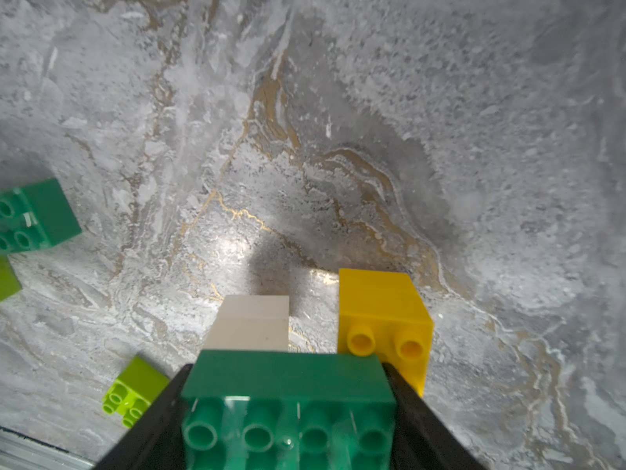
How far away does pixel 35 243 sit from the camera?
0.411ft

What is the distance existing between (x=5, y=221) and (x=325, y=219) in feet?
0.549

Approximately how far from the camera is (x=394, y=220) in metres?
0.124

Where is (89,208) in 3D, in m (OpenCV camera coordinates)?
(-0.127, -0.014, 0.138)

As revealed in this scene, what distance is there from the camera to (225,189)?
126 mm

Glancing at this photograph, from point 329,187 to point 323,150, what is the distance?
16mm

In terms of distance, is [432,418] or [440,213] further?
[440,213]

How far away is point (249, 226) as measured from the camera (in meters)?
0.132

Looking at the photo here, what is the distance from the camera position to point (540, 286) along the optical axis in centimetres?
12.9

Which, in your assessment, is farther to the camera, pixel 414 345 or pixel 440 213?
pixel 440 213

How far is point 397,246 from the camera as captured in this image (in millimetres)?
128

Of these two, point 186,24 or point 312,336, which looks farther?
point 312,336

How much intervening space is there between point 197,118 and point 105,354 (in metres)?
0.179

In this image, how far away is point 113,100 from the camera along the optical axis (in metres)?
0.114

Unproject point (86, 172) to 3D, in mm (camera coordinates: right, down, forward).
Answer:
(-122, -31, 129)

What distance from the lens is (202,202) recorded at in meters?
0.130

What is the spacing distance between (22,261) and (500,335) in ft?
0.945
